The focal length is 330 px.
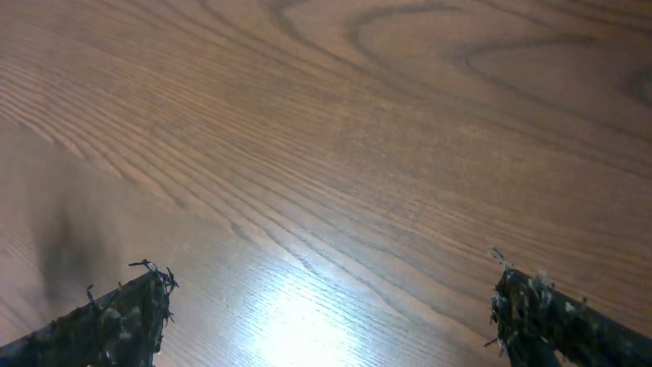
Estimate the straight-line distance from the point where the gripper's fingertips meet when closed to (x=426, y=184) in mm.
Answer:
237

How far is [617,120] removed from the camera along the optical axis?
0.264 meters

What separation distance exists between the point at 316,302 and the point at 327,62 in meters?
0.246

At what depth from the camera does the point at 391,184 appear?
0.318m

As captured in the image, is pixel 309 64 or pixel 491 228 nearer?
pixel 491 228

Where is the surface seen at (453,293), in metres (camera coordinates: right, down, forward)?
(0.119, 0.101, 0.300)

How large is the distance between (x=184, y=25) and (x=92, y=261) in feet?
1.069

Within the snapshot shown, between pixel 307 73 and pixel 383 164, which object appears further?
pixel 307 73

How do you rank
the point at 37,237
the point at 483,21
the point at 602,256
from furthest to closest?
the point at 37,237
the point at 483,21
the point at 602,256

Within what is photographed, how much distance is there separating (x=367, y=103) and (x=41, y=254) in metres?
0.495

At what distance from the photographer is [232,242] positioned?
369 mm

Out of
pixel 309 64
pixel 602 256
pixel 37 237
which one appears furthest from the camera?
pixel 37 237

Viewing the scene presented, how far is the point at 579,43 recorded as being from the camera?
0.273 m

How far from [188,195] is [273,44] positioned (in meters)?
0.197

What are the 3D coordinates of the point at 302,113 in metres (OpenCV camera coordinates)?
(-0.022, -0.071, 0.346)

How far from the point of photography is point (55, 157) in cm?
45.4

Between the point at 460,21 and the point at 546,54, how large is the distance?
78 mm

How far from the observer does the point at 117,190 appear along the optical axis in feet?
1.378

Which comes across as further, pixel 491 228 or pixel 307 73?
pixel 307 73

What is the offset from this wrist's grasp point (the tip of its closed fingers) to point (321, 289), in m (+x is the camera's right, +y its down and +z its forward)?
(-0.001, 0.075, 0.243)

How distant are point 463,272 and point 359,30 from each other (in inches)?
9.94

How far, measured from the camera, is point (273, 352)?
13.92 inches

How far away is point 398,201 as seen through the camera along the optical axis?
31.6 centimetres

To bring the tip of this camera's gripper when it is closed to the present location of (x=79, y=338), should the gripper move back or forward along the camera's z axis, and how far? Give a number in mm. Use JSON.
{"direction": "back", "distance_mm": 31}

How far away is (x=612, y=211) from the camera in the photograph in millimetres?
265

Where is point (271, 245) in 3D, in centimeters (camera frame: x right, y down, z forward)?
(-5.5, 6.8, 35.5)

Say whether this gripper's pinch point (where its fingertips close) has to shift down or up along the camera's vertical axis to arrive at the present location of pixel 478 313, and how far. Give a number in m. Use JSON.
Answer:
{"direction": "down", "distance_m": 0.083}
